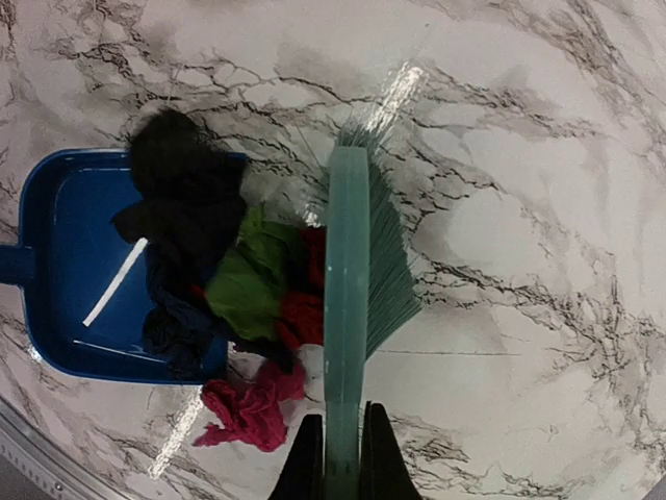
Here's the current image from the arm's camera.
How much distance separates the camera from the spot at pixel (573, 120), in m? 0.159
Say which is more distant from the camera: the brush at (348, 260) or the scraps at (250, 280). scraps
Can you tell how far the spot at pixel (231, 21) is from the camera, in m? 0.158
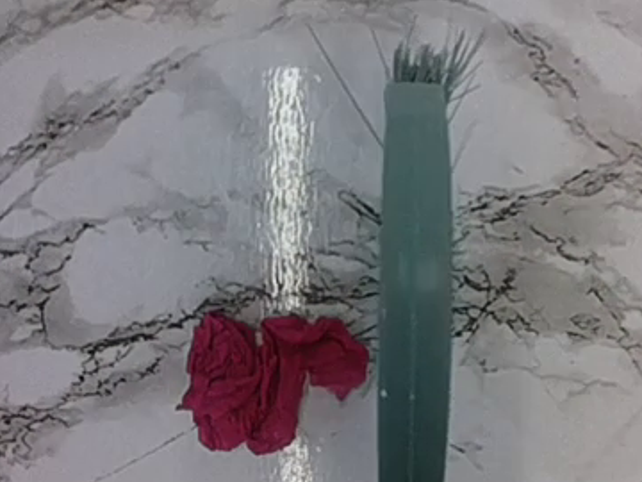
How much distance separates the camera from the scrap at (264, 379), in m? 0.242
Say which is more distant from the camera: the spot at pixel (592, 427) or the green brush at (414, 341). spot at pixel (592, 427)
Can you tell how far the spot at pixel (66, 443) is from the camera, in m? 0.243
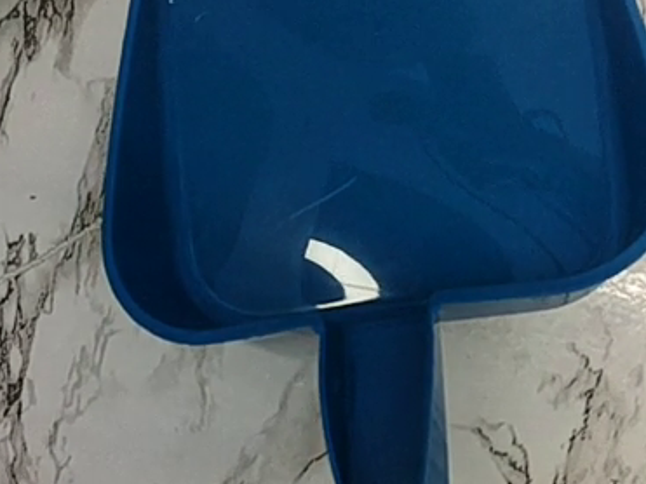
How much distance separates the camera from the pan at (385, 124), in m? 0.136
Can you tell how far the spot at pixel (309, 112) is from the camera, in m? 0.139
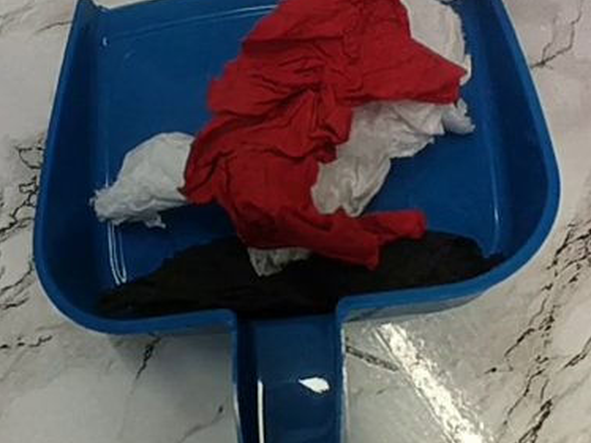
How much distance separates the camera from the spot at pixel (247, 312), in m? 0.103
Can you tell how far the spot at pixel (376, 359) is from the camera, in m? 0.130
